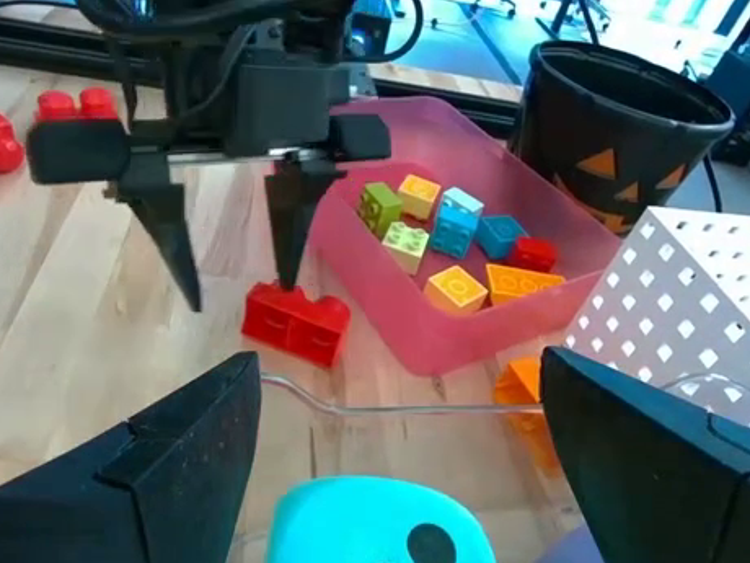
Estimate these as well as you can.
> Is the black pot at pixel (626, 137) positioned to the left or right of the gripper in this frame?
Going by the photo, right.
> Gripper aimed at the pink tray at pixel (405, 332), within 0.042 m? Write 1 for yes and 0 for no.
0
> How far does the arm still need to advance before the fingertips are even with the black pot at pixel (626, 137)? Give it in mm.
Roughly 331 mm ahead of the tips.
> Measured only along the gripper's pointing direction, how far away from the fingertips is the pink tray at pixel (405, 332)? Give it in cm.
The pink tray at pixel (405, 332) is 20.8 cm ahead.
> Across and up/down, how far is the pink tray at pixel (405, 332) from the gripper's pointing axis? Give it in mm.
The alignment correction needed for the pink tray at pixel (405, 332) in the gripper's own frame is 15 mm to the right and 87 mm down.
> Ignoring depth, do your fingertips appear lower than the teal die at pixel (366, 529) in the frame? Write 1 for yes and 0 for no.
0.
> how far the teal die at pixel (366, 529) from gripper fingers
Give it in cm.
The teal die at pixel (366, 529) is 9.7 cm away.
